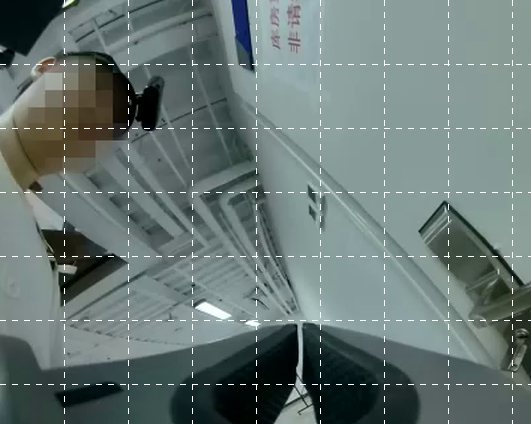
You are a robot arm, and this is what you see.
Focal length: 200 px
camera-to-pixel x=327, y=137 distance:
394 millimeters
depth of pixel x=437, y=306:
285 millimeters
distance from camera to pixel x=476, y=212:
159 millimeters
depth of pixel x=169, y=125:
1259 millimeters
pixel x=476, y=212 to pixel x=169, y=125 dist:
1526 millimeters
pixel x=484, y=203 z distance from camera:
147 millimeters
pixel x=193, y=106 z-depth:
1260 millimeters
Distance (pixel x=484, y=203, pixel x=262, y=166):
1171 millimeters
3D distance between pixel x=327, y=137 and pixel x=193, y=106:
1193 millimeters
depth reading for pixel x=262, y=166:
1255 millimeters
